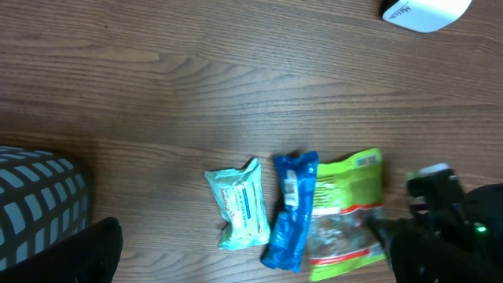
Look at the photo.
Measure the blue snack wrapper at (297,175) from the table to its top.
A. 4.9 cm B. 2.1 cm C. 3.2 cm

A. 4.9 cm

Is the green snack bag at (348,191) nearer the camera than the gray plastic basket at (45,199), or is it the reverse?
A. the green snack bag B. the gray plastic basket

B. the gray plastic basket

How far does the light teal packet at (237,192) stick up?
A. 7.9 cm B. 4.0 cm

B. 4.0 cm

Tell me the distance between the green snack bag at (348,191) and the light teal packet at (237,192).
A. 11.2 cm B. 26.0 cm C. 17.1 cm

C. 17.1 cm

